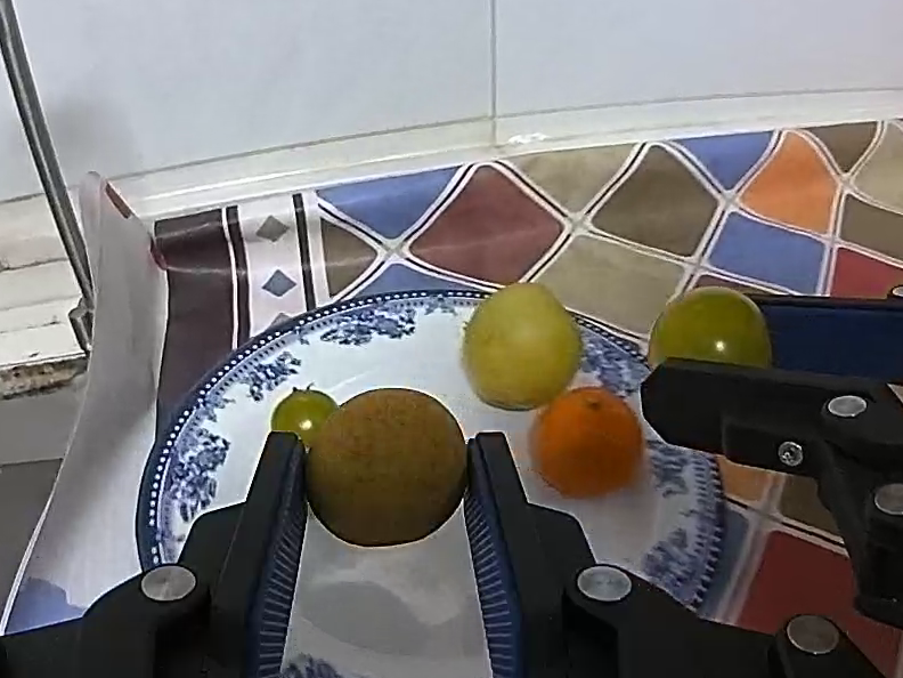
Query: quick one: does the blue-and-white plate seen at <209, 470> move right or left to get to the brown round fruit seen at <383, 467>?
Result: Right.
Query: i need to know: does the brown round fruit seen at <383, 467> go farther from the camera or closer to the camera when it's moved to the blue-and-white plate seen at <209, 470>?
Result: Farther.
Query: With the gripper camera view in mind, would the brown round fruit seen at <383, 467> be narrower than 4.2 centimetres? True or false?
Result: True.
